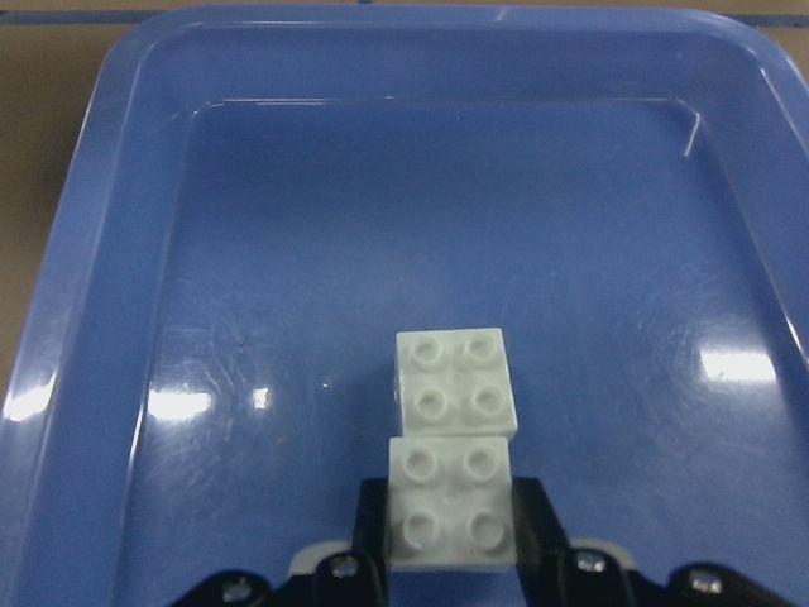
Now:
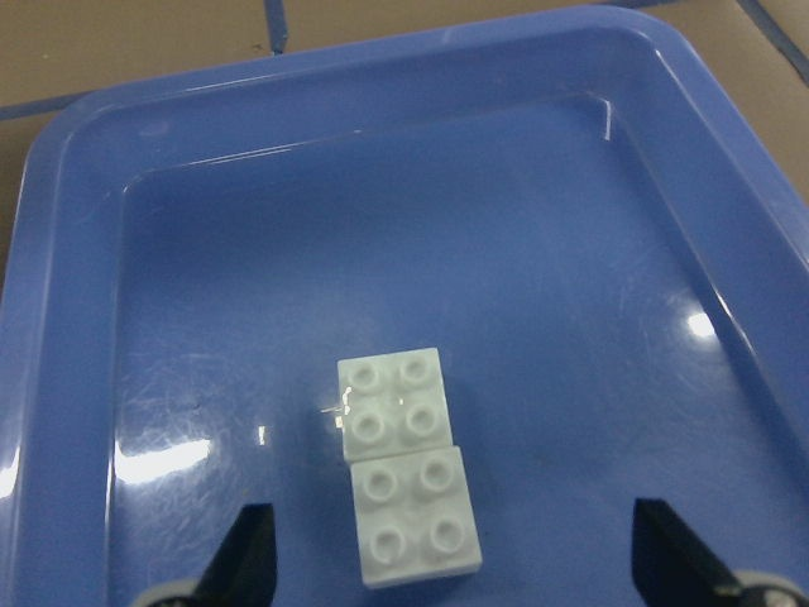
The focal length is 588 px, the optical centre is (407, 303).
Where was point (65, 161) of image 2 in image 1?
[142, 71]
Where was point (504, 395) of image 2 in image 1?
[560, 389]
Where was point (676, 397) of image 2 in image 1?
[735, 422]
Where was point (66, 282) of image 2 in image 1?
[127, 194]
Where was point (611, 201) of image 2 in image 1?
[690, 214]
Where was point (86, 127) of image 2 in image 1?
[168, 40]
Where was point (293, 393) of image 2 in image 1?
[343, 349]
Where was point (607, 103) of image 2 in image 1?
[697, 114]
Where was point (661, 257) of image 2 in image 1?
[735, 278]
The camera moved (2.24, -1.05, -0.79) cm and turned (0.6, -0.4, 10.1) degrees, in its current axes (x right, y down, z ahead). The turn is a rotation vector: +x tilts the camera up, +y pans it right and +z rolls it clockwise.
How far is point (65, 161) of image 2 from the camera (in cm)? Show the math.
Same point in image 1: (142, 71)
Lens distortion: small
Without the rotation = (142, 71) rotated by (-0.6, 0.4, -10.1) degrees = (112, 128)
Shift in x = 112 − 65 = 47 px
Pixels from centre = 112 − 407 = -295 px
Depth = (focal length × move right − pixels from centre × move ahead) ÷ shift = (588 × 2.24 − (-295) × (-0.79)) ÷ 47 = (1317.12 − 233.05) ÷ 47 = 1084.07 ÷ 47 = 23.1 cm
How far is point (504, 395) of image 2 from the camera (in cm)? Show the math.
Same point in image 1: (560, 389)
Lens distortion: small
Without the rotation = (560, 389) rotated by (-0.6, 0.4, -10.1) degrees = (578, 367)
Shift in x = 578 − 504 = 74 px
Pixels from centre = 578 − 407 = 171 px
Depth = (focal length × move right − pixels from centre × move ahead) ÷ shift = (588 × 2.24 − 171 × (-0.79)) ÷ 74 = (1317.12 − (-135.09)) ÷ 74 = 1452.21 ÷ 74 = 19.6 cm
